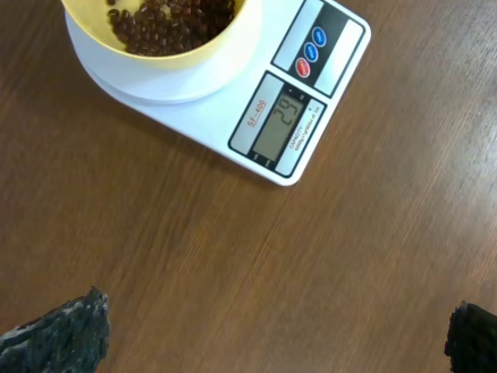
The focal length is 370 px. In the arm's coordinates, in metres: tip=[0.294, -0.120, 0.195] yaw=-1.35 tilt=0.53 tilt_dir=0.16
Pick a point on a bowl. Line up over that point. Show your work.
Bowl: pixel (87, 14)
Going straight down, the gripper lands at: (274, 250)
Offset right in the image ≈ -0.123 m
Offset up in the image ≈ 0.157 m
Image right, in the arm's axes = (cos(yaw), sin(yaw)) = (cos(-1.35), sin(-1.35)) = (0.219, -0.976)
Image up, in the arm's axes = (-sin(yaw), cos(yaw)) = (0.976, 0.219)
Move = offset right × image right + offset up × image up = -0.123 × (0.219, -0.976) + 0.157 × (0.976, 0.219) = (0.126, 0.154) m
Target = tip + move = (0.294, -0.120) + (0.126, 0.154) = (0.420, 0.034) m
Distance to move = √(0.126² + 0.154²) = 0.199 m
Lined up before the move (within 0.02 m)? 0.199 ≥ 0.02, so no
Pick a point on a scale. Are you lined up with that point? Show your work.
Scale: pixel (250, 103)
Going straight down, the gripper lands at: (274, 250)
Offset right in the image ≈ -0.020 m
Offset up in the image ≈ 0.114 m
Image right, in the arm's axes = (cos(yaw), sin(yaw)) = (cos(-1.35), sin(-1.35)) = (0.219, -0.976)
Image up, in the arm's axes = (-sin(yaw), cos(yaw)) = (0.976, 0.219)
Move = offset right × image right + offset up × image up = -0.020 × (0.219, -0.976) + 0.114 × (0.976, 0.219) = (0.107, 0.044) m
Target = tip + move = (0.294, -0.120) + (0.107, 0.044) = (0.401, -0.076) m
Distance to move = √(0.107² + 0.044²) = 0.116 m
Lined up (within 0.02 m)? 0.116 ≥ 0.02, so no
